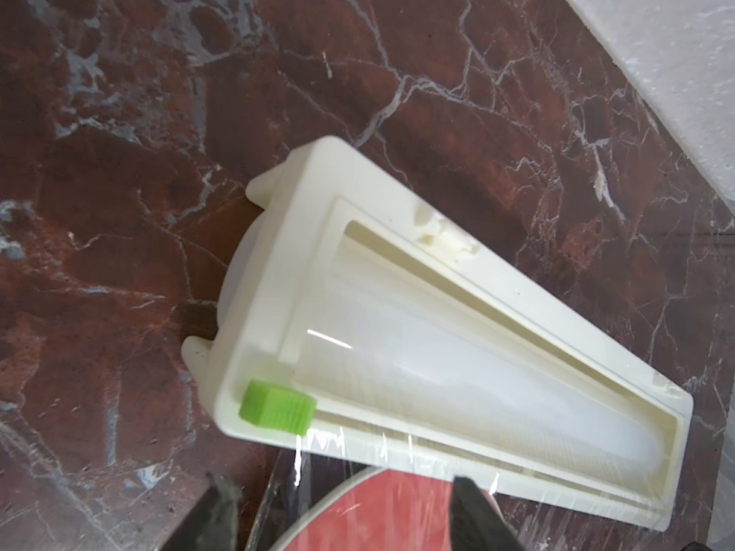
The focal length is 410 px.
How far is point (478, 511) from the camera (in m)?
0.08
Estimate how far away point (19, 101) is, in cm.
14.8
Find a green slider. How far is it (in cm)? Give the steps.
Pixel: (274, 407)
Endpoints: (244, 399), (312, 418)
Apparent span = √((312 - 244)² + (418 - 399)²) = 71 px
Real span ≈ 2.1 cm
Distance from the camera = focal length × real span / apparent span = 410 × 2.1 / 71 = 12.1 cm
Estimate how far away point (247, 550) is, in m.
0.20
